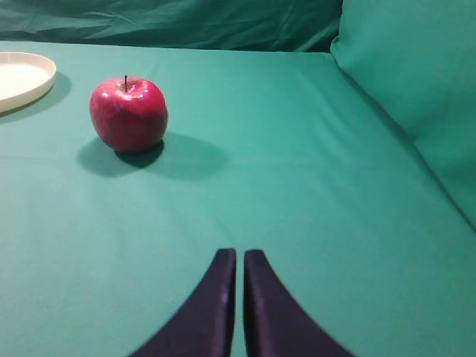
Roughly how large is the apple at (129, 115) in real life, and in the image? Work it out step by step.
Real size ≈ 7.4 cm
Endpoints: (121, 77), (137, 151)
Apparent size = √((137 - 121)² + (151 - 77)²) = 76 px
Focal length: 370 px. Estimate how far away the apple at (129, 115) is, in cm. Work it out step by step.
Distance from the camera = focal length × real size / apparent size = 370 × 7.4 / 76 = 36.0 cm
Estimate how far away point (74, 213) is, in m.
0.327
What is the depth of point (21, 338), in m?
0.235
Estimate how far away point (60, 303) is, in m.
0.256
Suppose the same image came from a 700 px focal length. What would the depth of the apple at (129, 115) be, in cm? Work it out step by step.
Distance from the camera = focal length × real size / apparent size = 700 × 7.4 / 76 = 68.2 cm
